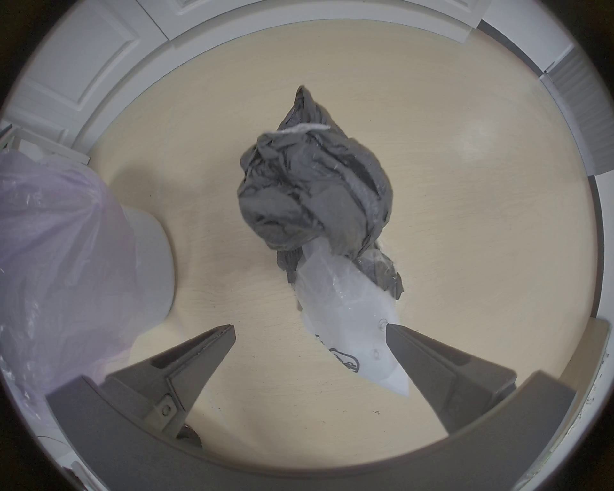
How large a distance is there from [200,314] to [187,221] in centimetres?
12.3

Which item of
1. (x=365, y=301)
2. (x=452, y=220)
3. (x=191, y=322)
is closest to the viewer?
(x=365, y=301)

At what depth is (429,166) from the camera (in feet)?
0.526

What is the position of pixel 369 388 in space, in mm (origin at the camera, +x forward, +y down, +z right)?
(160, 180, 79)

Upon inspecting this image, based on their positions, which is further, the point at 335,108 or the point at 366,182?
the point at 335,108

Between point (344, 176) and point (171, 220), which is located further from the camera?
point (171, 220)

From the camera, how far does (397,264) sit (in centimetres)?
16.2

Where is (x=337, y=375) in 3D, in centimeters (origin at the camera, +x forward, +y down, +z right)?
(16.4, 15.4, 3.6)

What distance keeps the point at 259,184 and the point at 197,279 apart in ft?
0.588

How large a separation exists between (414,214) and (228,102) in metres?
0.300

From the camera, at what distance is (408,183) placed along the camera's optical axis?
0.162 m

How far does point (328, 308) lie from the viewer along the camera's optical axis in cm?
10.0

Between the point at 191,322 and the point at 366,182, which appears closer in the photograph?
the point at 366,182

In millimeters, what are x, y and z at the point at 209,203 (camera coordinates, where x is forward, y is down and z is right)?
(184, -52, -122)

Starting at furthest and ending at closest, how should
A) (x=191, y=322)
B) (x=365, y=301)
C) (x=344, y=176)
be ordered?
(x=191, y=322) > (x=365, y=301) > (x=344, y=176)

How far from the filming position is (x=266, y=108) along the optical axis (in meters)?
0.180

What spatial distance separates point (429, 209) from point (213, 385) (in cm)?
37.1

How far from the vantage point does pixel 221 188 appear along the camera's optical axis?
18.3 centimetres

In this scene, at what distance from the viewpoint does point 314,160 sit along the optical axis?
0.065 meters

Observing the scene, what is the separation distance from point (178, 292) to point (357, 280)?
22.8 cm

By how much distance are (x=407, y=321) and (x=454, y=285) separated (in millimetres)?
74

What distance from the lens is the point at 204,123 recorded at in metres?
0.189

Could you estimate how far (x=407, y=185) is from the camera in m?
0.162
